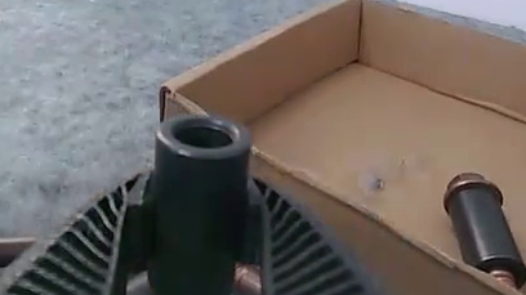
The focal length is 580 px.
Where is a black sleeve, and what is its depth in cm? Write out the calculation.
Pixel: (199, 183)
Edges: (148, 208), (246, 212)
Size in the image = √((246 − 148)² + (212 − 208)²) = 98 px
Actual size ≈ 1.9 cm
Distance = focal length × actual size / size in the image = 580 × 1.9 / 98 = 11.2 cm
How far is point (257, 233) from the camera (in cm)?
10.8
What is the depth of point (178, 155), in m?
0.10
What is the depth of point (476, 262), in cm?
20.0
